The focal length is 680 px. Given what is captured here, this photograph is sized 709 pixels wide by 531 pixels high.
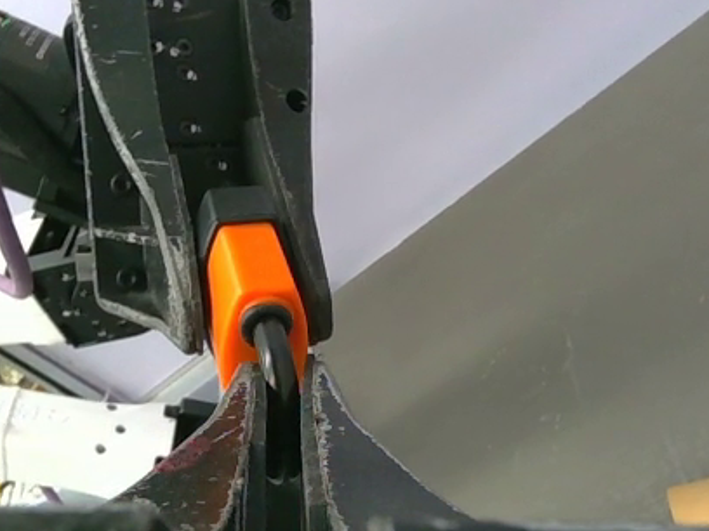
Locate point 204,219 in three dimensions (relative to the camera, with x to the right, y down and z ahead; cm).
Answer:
(-3.8, -1.1, 16.9)

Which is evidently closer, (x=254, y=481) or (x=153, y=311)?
(x=254, y=481)

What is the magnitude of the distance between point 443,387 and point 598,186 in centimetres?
21.3

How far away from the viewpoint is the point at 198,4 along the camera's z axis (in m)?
0.22

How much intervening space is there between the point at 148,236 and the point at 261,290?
0.07m

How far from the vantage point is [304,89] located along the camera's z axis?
21.1 cm

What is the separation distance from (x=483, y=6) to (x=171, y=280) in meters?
0.57

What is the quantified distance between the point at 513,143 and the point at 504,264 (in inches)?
7.26

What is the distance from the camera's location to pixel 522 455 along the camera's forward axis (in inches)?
18.62

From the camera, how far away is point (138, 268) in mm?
216

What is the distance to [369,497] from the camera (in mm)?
78

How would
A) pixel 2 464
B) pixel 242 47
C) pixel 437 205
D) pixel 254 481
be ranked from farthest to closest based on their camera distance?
1. pixel 437 205
2. pixel 2 464
3. pixel 242 47
4. pixel 254 481

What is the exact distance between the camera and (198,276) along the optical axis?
0.16 meters

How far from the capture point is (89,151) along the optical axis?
208 millimetres

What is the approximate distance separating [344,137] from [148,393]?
0.41 metres

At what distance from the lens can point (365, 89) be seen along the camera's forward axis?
2.202 feet

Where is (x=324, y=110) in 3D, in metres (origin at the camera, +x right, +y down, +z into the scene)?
(-0.031, -0.153, 0.676)

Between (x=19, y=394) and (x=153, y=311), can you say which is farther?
(x=19, y=394)

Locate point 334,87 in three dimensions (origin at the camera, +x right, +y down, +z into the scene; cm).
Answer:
(-2.0, -17.2, 66.5)

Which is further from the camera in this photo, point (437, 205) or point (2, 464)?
point (437, 205)

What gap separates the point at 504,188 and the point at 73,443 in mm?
442

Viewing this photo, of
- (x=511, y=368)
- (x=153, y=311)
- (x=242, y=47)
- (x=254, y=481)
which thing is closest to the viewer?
(x=254, y=481)

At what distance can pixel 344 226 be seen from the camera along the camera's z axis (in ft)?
2.48
